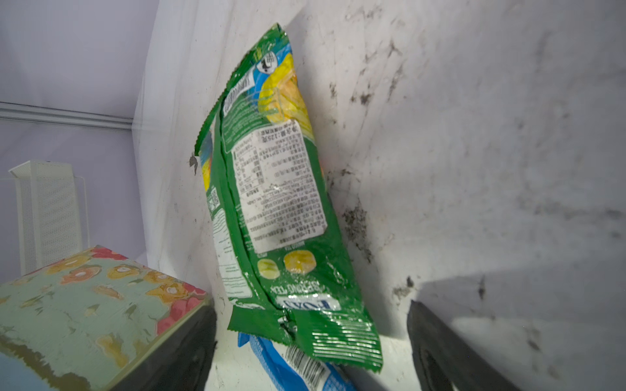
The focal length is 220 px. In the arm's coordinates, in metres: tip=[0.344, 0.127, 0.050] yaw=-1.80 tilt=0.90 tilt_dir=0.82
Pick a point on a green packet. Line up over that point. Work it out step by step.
Green packet: at (283, 259)
Going straight down, the gripper lands at: (329, 300)
Gap right in the image ≈ -0.022 m
Gap up in the image ≈ 0.015 m
Image right, in the arm's axes = (cos(yaw), sin(yaw)) = (cos(-1.80), sin(-1.80)) = (-0.227, -0.974)
Image up, in the arm's axes = (-sin(yaw), cos(yaw)) = (0.974, -0.227)
Move = gap right × image right + gap up × image up = -0.022 × (-0.227, -0.974) + 0.015 × (0.974, -0.227) = (0.020, 0.018) m
Goal = tip + move = (0.344, 0.127) + (0.020, 0.018) = (0.364, 0.145) m
Length of the move = √(0.020² + 0.018²) = 0.027 m
Lined up before moving (within 0.02 m)? 0.027 ≥ 0.02, so no
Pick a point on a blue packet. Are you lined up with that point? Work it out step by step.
Blue packet: at (296, 372)
Going straight down, the gripper lands at: (329, 300)
Gap right in the image ≈ -0.033 m
Gap up in the image ≈ -0.060 m
Image right, in the arm's axes = (cos(yaw), sin(yaw)) = (cos(-1.80), sin(-1.80)) = (-0.227, -0.974)
Image up, in the arm's axes = (-sin(yaw), cos(yaw)) = (0.974, -0.227)
Move = gap right × image right + gap up × image up = -0.033 × (-0.227, -0.974) + (-0.060) × (0.974, -0.227) = (-0.051, 0.046) m
Goal = tip + move = (0.344, 0.127) + (-0.051, 0.046) = (0.293, 0.173) m
Length of the move = √((-0.051)² + 0.046²) = 0.069 m
Lined up (within 0.02 m)? 0.069 ≥ 0.02, so no
